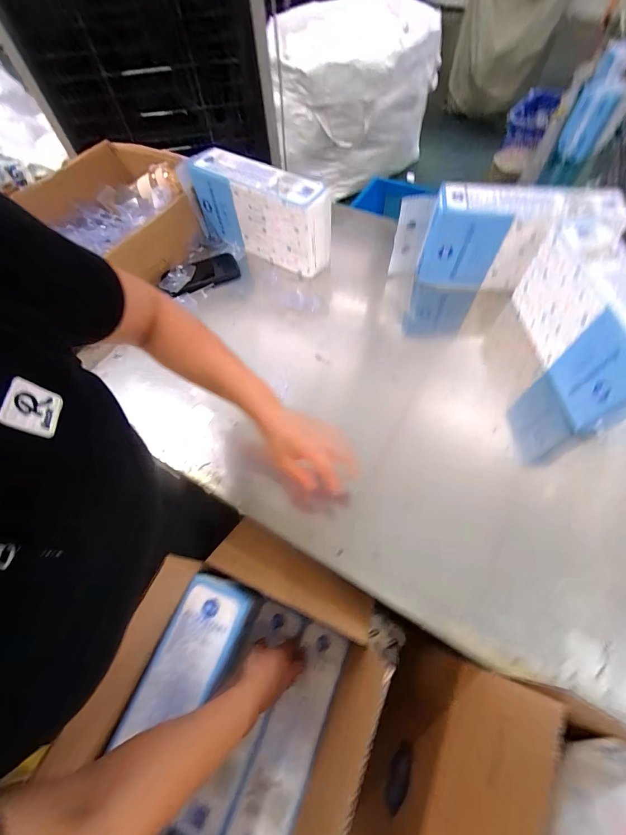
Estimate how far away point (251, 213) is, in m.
0.682
